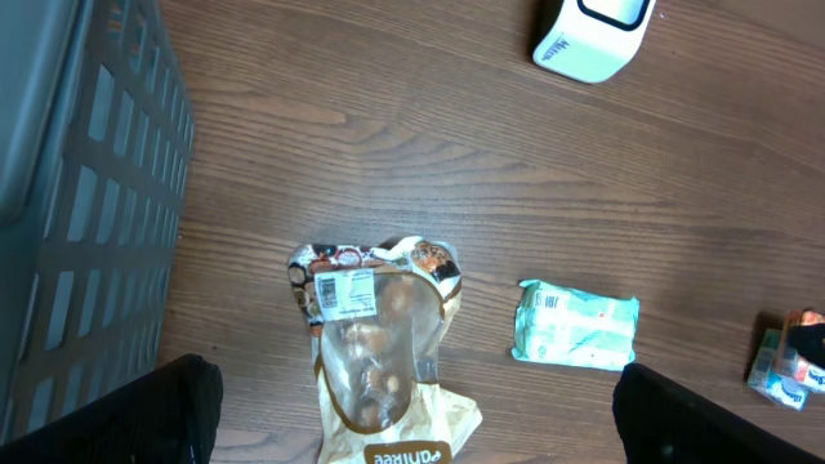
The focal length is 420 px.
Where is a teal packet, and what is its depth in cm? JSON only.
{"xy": [574, 324], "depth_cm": 39.5}
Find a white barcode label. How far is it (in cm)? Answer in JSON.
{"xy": [344, 289], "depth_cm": 34.0}
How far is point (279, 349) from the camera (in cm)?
35.3
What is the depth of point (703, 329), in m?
0.467
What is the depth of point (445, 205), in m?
0.400
